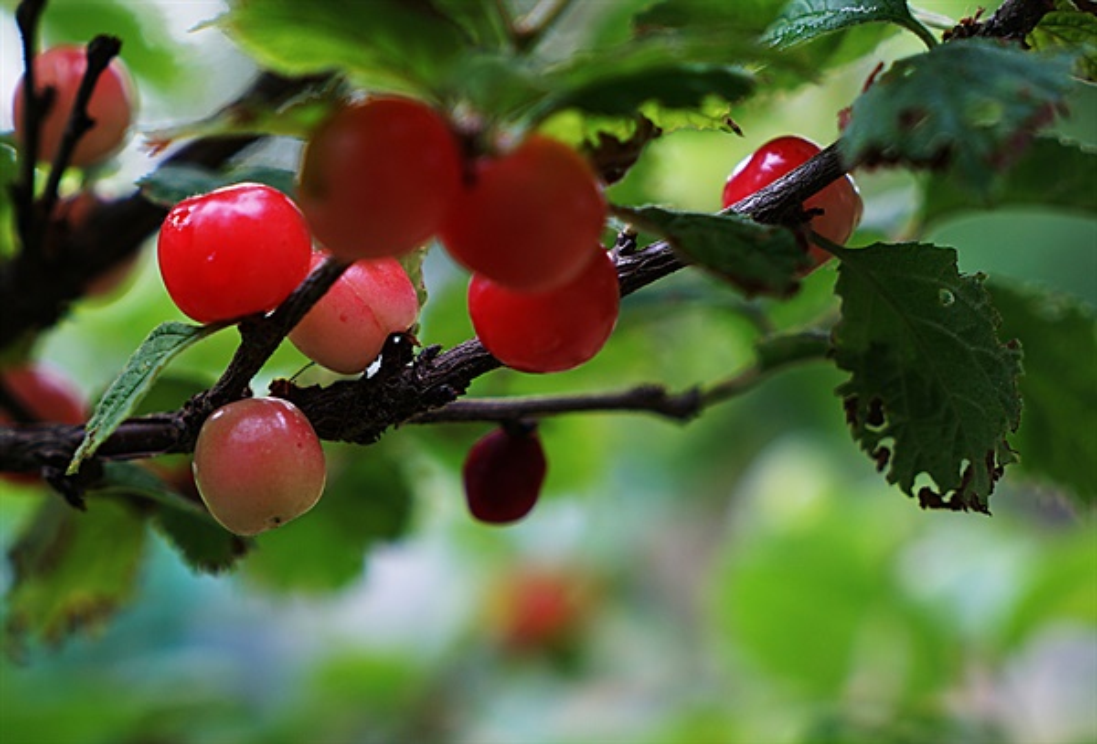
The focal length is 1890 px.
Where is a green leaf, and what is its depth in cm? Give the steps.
Location: (926, 372)
Opposite edges: (885, 245), (971, 509)
Span in the image = √((971 − 885)² + (509 − 245)²) = 278 px
Actual span ≈ 2.7 cm
Distance from the camera = focal length × actual span / span in the image = 1890 × 2.7 / 278 = 18.4 cm
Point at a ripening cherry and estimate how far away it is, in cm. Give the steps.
Location: (527, 216)
Opposite edges: (459, 262), (593, 174)
Span in the image = √((593 − 459)² + (262 − 174)²) = 160 px
Actual span ≈ 1.2 cm
Distance from the camera = focal length × actual span / span in the image = 1890 × 1.2 / 160 = 14.2 cm
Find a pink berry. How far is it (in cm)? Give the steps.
Location: (258, 465)
Opposite edges: (251, 534), (266, 399)
Span in the image = √((266 − 251)² + (534 − 399)²) = 136 px
Actual span ≈ 1.2 cm
Distance from the camera = focal length × actual span / span in the image = 1890 × 1.2 / 136 = 16.7 cm
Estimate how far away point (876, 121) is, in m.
0.15
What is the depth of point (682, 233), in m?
0.15
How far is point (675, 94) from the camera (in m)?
0.14
